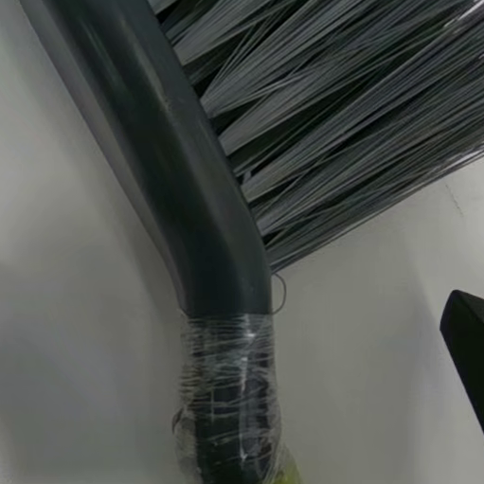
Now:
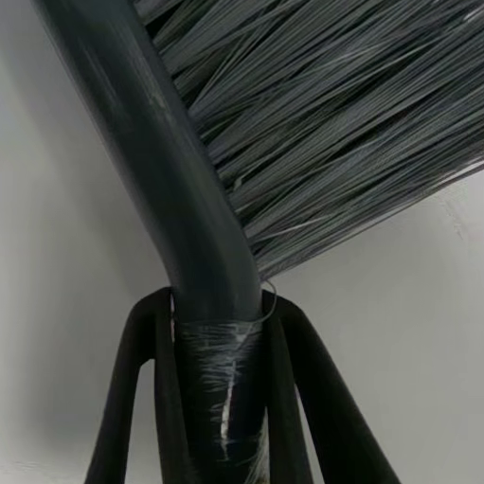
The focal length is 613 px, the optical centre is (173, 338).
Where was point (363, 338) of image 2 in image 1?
[339, 315]
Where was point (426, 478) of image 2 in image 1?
[401, 471]
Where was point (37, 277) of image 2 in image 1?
out of view
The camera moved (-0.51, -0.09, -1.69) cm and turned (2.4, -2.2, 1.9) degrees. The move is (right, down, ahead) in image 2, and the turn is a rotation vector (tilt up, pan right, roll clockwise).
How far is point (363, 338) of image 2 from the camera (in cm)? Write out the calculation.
In image 1: (339, 315)
Lens distortion: small
Corrected for the turn = (339, 315) rotated by (-2.4, 2.2, -1.9) degrees = (364, 335)
Shift in y = 335 - 338 = -3 px, too small to triangulate
Depth by eye ≈ 15.2 cm
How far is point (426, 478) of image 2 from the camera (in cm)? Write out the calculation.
In image 1: (401, 471)
Lens distortion: small
Corrected for the turn = (401, 471) rotated by (-2.4, 2.2, -1.9) degrees = (435, 492)
Shift in y = 492 - 478 = 14 px
Pixels from centre = 492 - 338 = 154 px
Depth = (focal length × move down - pixels from centre × move ahead) / shift = (613 × (-0.09) - 154 × (-1.69)) / 14 = (-55.17 - (-260.26)) / 14 = 205.09 / 14 = 14.6 cm
